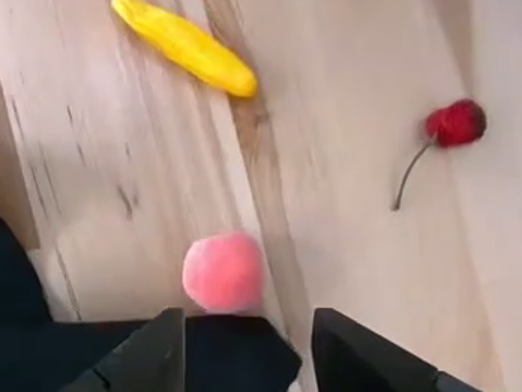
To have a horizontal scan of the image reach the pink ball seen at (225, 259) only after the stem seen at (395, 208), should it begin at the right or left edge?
Right
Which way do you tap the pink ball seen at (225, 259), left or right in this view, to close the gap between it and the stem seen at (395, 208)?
Right
